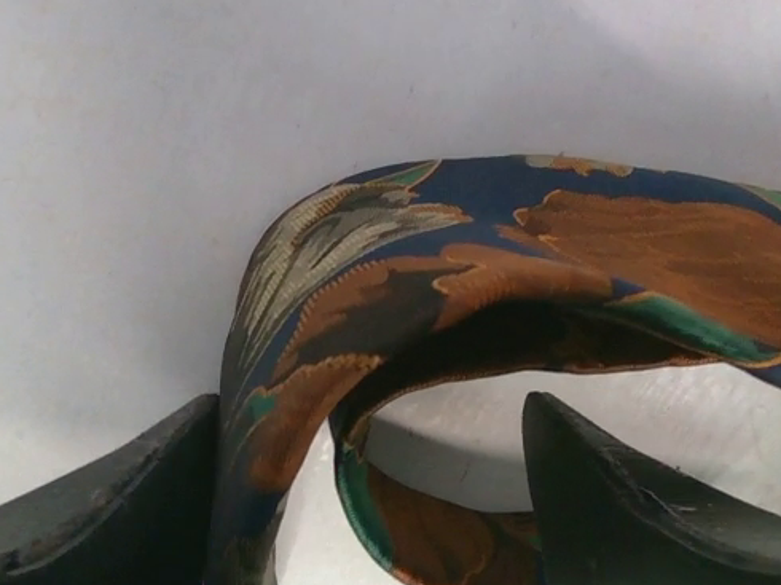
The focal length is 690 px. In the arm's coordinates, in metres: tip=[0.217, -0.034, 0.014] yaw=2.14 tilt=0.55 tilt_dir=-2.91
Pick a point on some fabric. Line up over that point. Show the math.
Fabric: at (472, 268)
Where the gripper would land: (369, 408)
Error right in the image ~ 0.003 m
Error up in the image ~ 0.047 m
Image right, in the arm's axes = (cos(yaw), sin(yaw)) = (cos(2.14), sin(2.14)) = (-0.539, 0.842)
Image up, in the arm's axes = (-sin(yaw), cos(yaw)) = (-0.842, -0.539)
Move = error right * image right + error up * image up = 0.003 * (-0.539, 0.842) + 0.047 * (-0.842, -0.539) = (-0.041, -0.023) m
Target = tip + move = (0.217, -0.034) + (-0.041, -0.023) = (0.176, -0.057) m
Distance to move = sqrt((-0.041)**2 + (-0.023)**2) = 0.047 m
Lined up before the move (within 0.02 m)? 0.047 >= 0.02, so no
